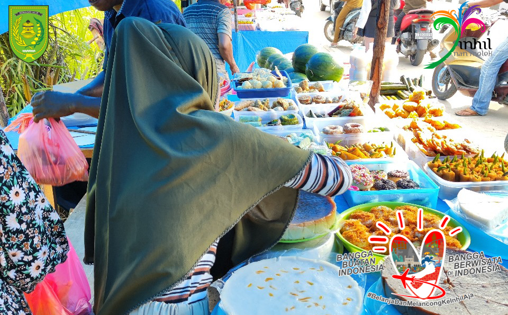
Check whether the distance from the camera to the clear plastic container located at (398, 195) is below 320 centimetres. yes
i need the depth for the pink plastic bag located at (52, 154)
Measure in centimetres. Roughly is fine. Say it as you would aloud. one hundred seventy-two centimetres
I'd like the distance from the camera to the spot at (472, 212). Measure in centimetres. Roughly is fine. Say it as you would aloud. one hundred forty-nine centimetres
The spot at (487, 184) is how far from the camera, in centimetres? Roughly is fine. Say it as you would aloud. one hundred seventy-one centimetres
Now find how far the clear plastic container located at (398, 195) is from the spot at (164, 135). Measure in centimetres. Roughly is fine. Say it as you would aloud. eighty-one centimetres
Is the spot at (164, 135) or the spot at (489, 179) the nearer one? the spot at (164, 135)
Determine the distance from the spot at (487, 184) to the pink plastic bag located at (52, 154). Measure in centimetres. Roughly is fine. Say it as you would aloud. one hundred thirty-nine centimetres
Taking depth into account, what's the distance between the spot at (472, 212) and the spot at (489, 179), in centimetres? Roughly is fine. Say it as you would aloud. thirty centimetres
